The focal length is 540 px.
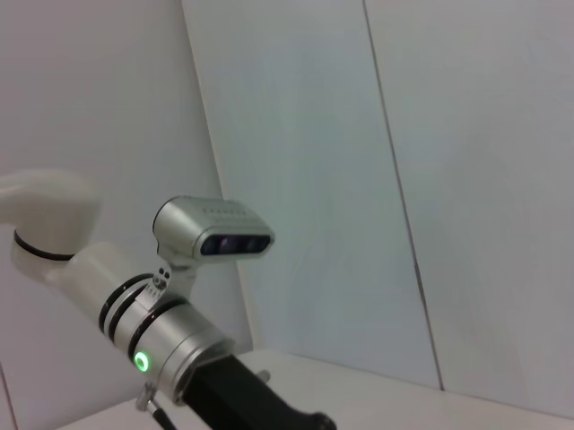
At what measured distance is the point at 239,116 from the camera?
33.22 inches

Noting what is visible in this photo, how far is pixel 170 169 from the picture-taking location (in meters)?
0.892

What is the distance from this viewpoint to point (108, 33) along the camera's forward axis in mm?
864

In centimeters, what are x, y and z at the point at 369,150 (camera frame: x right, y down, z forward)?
(9.5, -8.1, 67.6)

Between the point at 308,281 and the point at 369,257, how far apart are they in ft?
0.426

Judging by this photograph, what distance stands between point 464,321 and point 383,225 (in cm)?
14.8

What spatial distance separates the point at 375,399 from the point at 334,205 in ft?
0.820

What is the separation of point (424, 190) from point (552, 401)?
0.840 ft

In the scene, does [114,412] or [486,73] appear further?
[114,412]

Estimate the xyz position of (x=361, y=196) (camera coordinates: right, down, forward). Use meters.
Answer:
(0.088, -0.025, 0.696)

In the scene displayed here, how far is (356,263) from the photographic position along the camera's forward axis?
2.365ft

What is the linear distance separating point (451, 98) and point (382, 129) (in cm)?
9.7

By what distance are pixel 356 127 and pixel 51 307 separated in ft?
1.615

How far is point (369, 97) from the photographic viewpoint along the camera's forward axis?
2.174ft

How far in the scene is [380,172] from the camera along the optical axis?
67.0 cm

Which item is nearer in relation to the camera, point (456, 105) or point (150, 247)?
point (456, 105)

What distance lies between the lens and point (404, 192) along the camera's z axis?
648mm

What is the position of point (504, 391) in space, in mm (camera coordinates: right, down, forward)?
(230, 191, 597)

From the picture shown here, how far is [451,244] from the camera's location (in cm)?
61.4

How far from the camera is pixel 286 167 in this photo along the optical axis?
0.787 meters
